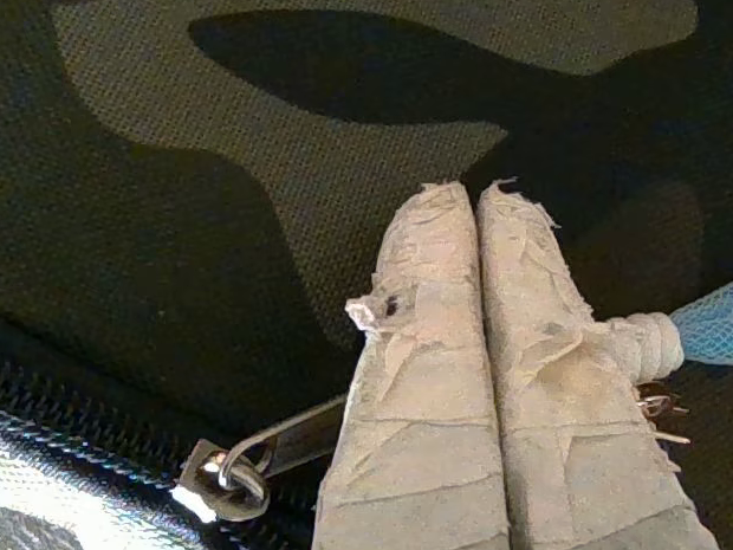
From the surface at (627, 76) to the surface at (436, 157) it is 2.0 inches.
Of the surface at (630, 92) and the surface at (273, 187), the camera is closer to the surface at (273, 187).
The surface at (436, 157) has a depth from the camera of 6.0 inches.
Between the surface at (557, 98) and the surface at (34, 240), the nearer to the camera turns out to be the surface at (34, 240).
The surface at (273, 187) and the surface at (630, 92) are 3.2 inches apart.
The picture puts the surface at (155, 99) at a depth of 5.6 inches.
